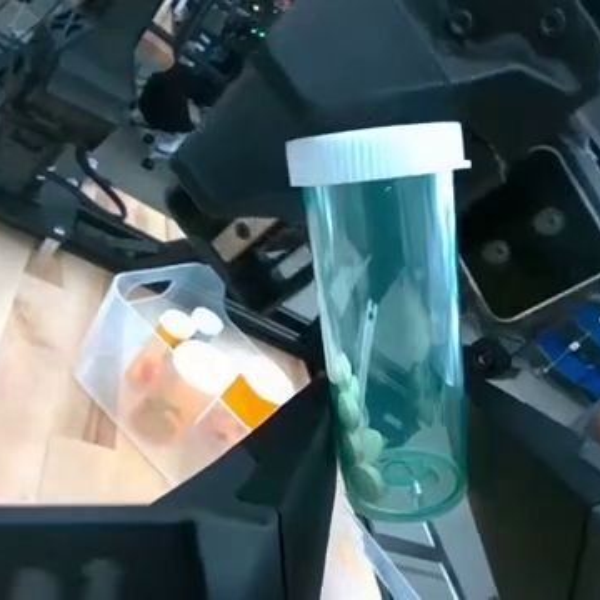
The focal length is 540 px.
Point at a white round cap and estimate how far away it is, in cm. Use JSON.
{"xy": [402, 150], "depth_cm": 7.8}
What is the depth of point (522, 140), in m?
0.13
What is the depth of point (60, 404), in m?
0.36
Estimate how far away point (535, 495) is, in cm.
6.9
